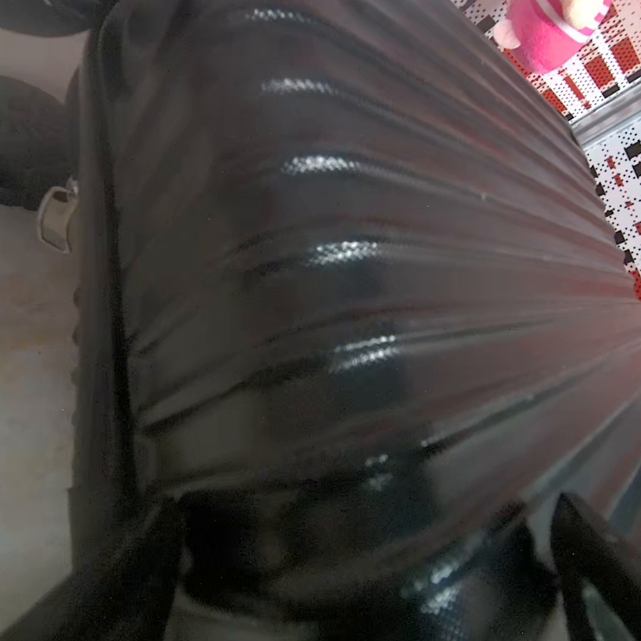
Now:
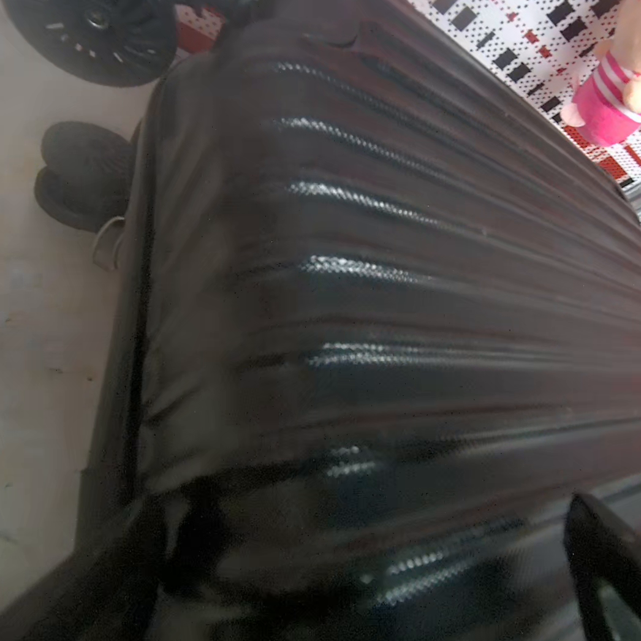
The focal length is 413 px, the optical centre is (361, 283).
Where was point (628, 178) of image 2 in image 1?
[568, 113]
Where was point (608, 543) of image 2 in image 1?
on the gripper
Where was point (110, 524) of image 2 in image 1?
on the gripper
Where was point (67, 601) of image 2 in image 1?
on the gripper
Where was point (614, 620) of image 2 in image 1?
on the gripper
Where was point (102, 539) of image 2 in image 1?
on the gripper
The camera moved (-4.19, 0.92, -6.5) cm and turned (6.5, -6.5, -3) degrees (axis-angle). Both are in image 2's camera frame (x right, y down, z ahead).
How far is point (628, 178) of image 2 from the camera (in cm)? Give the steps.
In image 1: (568, 113)
Lens distortion: small, but non-square pixels can throw off triangulation
Depth: about 68.9 cm
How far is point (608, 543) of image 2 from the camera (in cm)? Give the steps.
In image 1: it moves with the camera, so can't triangulate
Depth: about 7.7 cm
